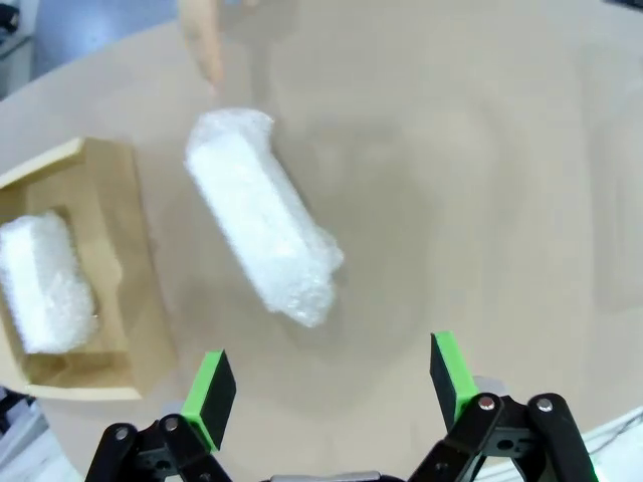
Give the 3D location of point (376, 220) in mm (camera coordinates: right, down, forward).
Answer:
(49, -26, 346)

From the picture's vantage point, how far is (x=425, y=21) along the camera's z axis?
1.034 feet

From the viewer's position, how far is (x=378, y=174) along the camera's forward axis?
0.34m

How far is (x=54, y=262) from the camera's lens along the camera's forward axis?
12.21 inches

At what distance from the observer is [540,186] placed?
335mm

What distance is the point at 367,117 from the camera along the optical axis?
333 mm

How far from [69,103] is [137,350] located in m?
0.30

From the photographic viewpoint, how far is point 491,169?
0.34 m

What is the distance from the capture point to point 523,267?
34.8cm

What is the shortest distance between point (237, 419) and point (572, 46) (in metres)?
0.59

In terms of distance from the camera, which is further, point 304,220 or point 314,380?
point 314,380

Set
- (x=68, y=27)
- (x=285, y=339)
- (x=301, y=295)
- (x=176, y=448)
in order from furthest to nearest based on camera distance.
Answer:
(x=68, y=27), (x=285, y=339), (x=301, y=295), (x=176, y=448)

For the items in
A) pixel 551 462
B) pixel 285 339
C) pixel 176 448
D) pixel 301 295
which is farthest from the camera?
pixel 285 339

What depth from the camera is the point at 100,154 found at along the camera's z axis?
27.9cm

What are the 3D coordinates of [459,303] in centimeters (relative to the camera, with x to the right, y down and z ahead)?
(13.8, 5.8, 35.6)

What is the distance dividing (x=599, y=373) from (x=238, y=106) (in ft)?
1.77

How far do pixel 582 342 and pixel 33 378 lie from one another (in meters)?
0.66

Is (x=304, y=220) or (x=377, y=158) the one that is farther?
(x=377, y=158)

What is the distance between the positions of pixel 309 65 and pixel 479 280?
27.5 cm

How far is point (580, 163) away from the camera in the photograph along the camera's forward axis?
0.33 metres

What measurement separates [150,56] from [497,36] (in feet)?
1.23

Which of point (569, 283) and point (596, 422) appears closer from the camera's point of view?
point (569, 283)

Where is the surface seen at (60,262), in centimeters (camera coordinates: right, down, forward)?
(-28.2, 1.6, 31.9)
